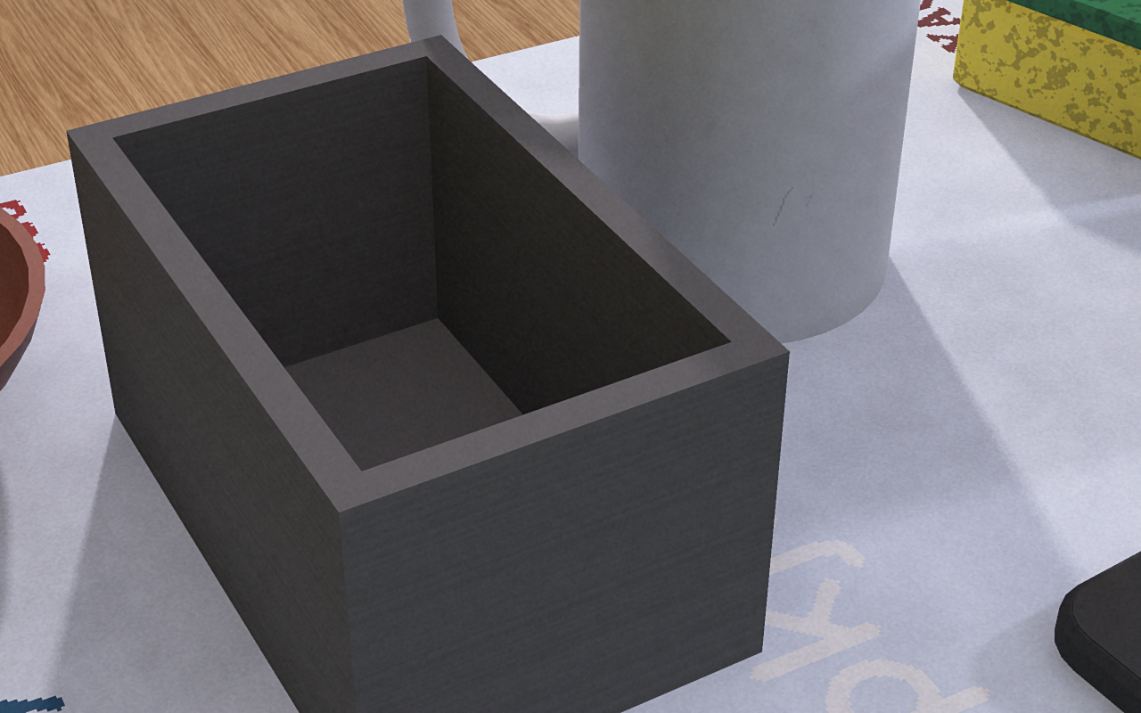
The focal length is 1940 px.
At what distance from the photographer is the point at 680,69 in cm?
35.7

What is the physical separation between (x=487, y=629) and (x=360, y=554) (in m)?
0.030

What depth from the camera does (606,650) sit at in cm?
30.1

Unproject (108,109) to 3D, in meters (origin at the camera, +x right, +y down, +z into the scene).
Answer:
(-0.553, -0.296, 2.322)

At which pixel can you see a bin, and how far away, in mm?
(414,343), 386 mm

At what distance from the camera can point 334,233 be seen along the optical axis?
14.50 inches

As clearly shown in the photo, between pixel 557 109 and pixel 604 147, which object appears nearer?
pixel 604 147

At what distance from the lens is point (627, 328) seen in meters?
0.317

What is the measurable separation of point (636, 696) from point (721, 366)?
6.2cm

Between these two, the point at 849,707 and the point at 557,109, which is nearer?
the point at 849,707

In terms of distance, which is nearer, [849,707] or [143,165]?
[849,707]

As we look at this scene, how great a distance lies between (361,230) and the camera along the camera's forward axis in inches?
14.61

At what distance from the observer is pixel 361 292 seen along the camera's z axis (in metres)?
0.379

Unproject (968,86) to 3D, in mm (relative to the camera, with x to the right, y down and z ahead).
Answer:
(97, -66, 473)

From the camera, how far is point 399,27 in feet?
8.182

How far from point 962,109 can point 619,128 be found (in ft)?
0.419

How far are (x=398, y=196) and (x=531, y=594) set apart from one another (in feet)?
0.366

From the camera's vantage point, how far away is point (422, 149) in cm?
36.8
